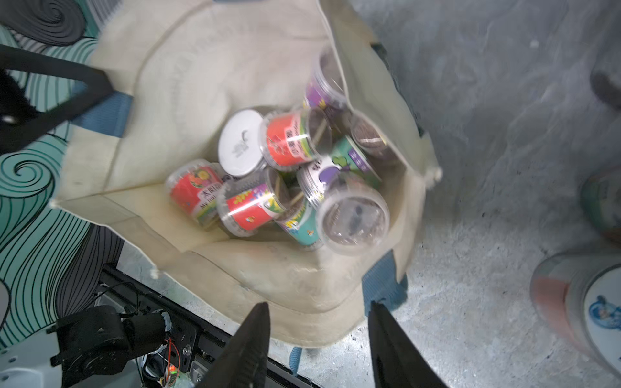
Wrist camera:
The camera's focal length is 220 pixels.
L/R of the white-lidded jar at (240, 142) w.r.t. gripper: left
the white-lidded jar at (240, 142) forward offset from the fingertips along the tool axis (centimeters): 20.8
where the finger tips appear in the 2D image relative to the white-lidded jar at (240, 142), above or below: below
